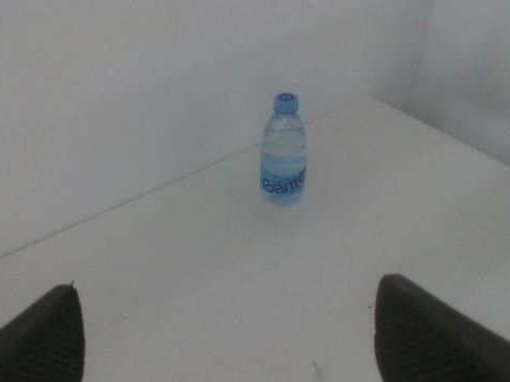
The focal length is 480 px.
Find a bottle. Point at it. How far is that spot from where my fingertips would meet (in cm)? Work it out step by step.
Where the fingertips would meet: pixel (234, 309), depth ≈ 11.9 cm
Bottle: pixel (284, 141), depth ≈ 63.1 cm
Ahead = object depth - fingertip depth = 63.1 - 11.9 = 51.2 cm
Right of the fingertips ≈ 8.1 cm
Down from the fingertips ≈ -9.7 cm
Distance = sqrt(ahead^2 + right^2 + down^2) = sqrt(51.2^2 + 8.1^2 + (-9.7)^2) = 52.7 cm
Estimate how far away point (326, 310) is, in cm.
56.1
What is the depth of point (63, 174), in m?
0.642
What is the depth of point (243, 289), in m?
0.594
